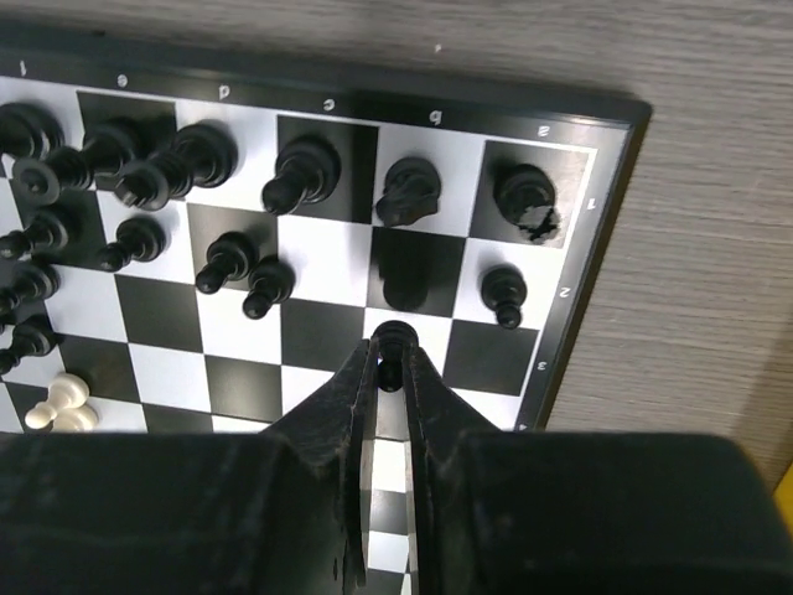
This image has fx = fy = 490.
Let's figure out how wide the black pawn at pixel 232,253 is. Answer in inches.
Approximately 0.5 in.

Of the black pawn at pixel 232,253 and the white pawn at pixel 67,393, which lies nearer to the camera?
The black pawn.

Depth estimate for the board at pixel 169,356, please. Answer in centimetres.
Approximately 19.5 cm.

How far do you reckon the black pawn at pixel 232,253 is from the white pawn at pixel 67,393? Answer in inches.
Approximately 4.2 in.

